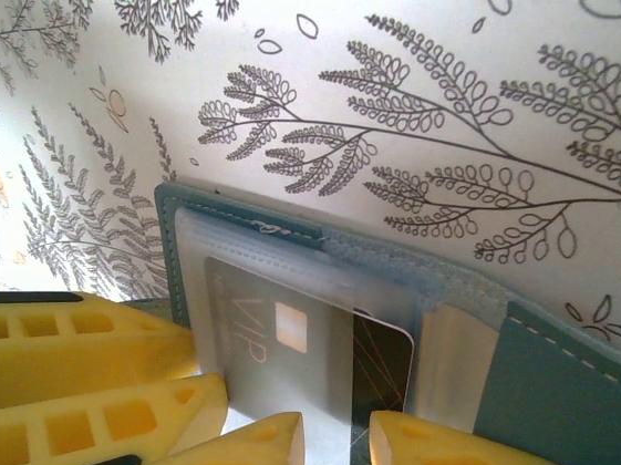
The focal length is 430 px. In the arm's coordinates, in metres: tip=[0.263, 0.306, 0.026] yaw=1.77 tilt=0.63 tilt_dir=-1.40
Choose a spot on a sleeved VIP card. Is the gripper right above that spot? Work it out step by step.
Sleeved VIP card: pixel (266, 332)
Going straight down, the gripper lands at: (351, 418)
Offset right in the picture ≈ -0.025 m
Offset up in the picture ≈ 0.014 m
Picture right, in the arm's axes = (cos(yaw), sin(yaw)) = (cos(1.77), sin(1.77)) = (-0.198, 0.980)
Picture up, in the arm's axes = (-sin(yaw), cos(yaw)) = (-0.980, -0.198)
Move = offset right * picture right + offset up * picture up = -0.025 * (-0.198, 0.980) + 0.014 * (-0.980, -0.198) = (-0.009, -0.027) m
Goal = tip + move = (0.263, 0.306) + (-0.009, -0.027) = (0.254, 0.279) m
Distance to move = sqrt((-0.009)^2 + (-0.027)^2) = 0.028 m
Lined up (within 0.02 m)? 0.028 >= 0.02, so no
